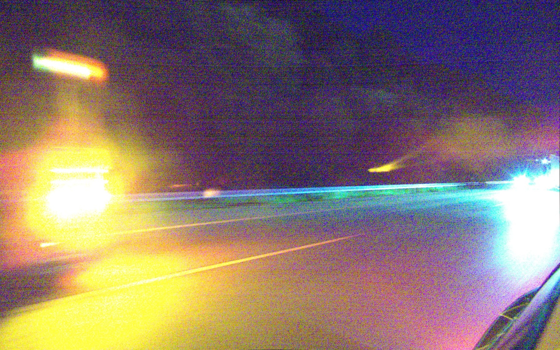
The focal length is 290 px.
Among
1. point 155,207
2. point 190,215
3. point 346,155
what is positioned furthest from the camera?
point 346,155

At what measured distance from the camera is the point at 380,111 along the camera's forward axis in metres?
40.7

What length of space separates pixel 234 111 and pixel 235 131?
3.22m

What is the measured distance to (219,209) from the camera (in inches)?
487

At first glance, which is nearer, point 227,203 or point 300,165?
point 227,203

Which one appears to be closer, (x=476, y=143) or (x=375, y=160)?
(x=375, y=160)

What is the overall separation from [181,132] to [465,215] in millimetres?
14663

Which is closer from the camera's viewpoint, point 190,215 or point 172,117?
point 190,215

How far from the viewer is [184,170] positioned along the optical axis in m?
14.9

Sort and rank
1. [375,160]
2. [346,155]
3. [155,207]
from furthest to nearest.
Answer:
1. [375,160]
2. [346,155]
3. [155,207]

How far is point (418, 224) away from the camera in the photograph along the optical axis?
344 inches

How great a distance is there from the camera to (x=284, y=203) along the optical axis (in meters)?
15.2

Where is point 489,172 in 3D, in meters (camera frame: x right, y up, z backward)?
(36.39, -0.19, -49.34)

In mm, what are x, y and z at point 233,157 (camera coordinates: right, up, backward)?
(-2524, 821, -17102)

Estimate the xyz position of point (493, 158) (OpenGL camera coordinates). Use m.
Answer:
(43.07, 2.55, -57.33)

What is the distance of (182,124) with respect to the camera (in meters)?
17.5

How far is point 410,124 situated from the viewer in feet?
148

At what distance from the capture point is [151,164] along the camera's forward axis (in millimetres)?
14475

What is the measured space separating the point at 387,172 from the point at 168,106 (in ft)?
72.6

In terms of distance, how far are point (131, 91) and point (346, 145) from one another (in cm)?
2705

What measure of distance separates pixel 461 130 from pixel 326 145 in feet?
128

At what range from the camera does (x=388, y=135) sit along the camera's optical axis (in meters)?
37.9

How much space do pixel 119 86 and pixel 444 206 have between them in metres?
14.0
